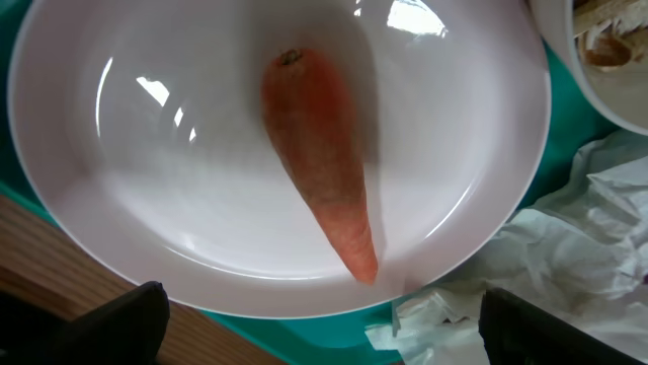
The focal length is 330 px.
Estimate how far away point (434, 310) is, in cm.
17.6
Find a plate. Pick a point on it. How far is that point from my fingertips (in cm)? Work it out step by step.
Where the fingertips would meet: at (322, 300), depth ≈ 9.5 cm
Plate: at (160, 181), depth ≈ 13.9 cm
Forward = object depth - fingertip depth = 13.9 - 9.5 = 4.4 cm
Right of the fingertips ≈ -6.9 cm
Down from the fingertips ≈ -3.4 cm
Total distance = sqrt(forward^2 + right^2 + down^2) = sqrt(4.4^2 + (-6.9)^2 + (-3.4)^2) = 8.9 cm
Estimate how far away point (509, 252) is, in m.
0.168
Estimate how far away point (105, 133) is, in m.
0.121
